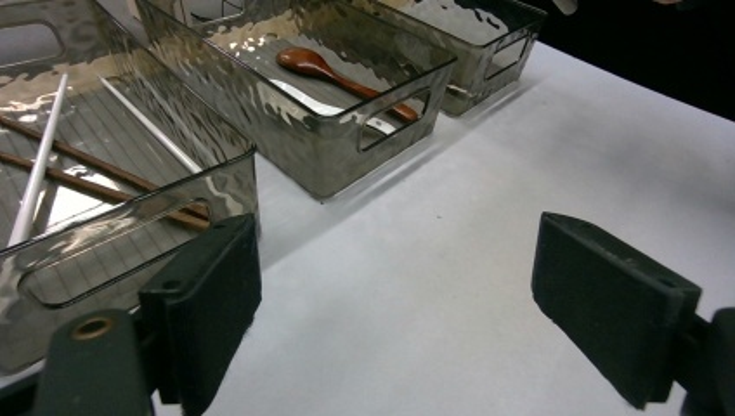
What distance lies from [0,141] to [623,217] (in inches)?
19.94

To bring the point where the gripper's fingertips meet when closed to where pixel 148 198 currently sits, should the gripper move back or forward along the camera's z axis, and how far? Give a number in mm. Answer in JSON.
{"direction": "forward", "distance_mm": 59}

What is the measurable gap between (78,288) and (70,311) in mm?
43

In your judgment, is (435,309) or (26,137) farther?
(26,137)

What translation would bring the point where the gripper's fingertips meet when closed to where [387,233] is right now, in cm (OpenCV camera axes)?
(0.5, 1.1, 16.2)

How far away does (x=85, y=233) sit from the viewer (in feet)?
0.529

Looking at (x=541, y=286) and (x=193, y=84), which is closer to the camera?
(x=541, y=286)

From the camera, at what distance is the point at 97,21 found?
1.054 feet

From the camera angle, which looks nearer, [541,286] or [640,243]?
[541,286]

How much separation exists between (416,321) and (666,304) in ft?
0.583

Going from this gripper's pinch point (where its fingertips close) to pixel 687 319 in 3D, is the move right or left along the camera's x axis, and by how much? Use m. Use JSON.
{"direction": "right", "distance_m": 0.044}

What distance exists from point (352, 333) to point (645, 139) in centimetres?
39.1

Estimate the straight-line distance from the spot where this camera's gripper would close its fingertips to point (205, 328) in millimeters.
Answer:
62

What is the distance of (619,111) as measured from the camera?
0.440 m

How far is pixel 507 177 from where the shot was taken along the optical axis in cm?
33.4

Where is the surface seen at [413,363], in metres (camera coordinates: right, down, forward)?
(0.026, 0.088, 0.213)

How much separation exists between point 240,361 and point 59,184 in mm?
192

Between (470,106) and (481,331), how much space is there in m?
0.249

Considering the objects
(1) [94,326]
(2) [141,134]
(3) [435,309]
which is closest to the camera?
(1) [94,326]

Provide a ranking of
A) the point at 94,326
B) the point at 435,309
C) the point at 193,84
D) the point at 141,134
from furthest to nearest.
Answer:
the point at 193,84
the point at 141,134
the point at 435,309
the point at 94,326

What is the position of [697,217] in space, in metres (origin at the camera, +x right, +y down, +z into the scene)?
(0.291, 0.008, 0.328)

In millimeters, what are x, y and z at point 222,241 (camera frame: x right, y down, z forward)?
(-31, 7, 80)

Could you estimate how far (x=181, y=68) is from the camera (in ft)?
1.118

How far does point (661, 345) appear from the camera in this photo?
64 mm

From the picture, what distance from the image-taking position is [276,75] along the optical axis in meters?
0.403

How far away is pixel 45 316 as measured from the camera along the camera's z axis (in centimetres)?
17.3

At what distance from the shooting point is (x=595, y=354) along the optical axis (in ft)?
0.257
